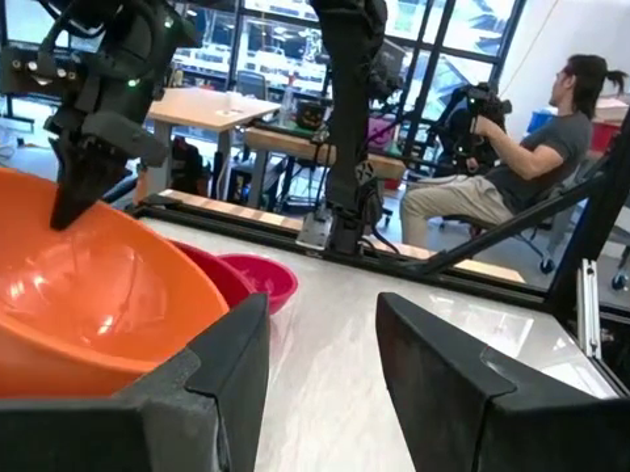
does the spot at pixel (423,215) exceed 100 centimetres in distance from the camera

Yes.

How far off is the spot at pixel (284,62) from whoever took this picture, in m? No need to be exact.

About 3.42 metres.

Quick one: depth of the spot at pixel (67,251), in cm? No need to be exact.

The camera is 34 centimetres from the spot at pixel (67,251).

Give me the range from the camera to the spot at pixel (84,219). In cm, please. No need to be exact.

Somewhere near 35 centimetres.

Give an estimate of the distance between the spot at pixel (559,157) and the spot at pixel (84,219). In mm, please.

roughly 2233 millimetres

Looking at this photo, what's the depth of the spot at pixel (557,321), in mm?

That's 703 millimetres.

